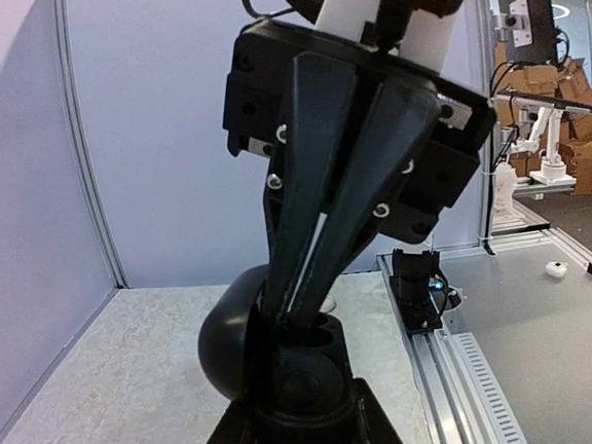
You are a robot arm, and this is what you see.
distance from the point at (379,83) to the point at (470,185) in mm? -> 802 mm
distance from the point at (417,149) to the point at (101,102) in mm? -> 907 mm
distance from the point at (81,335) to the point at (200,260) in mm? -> 370 mm
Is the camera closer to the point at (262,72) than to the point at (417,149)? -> No
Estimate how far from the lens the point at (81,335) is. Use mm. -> 690 mm
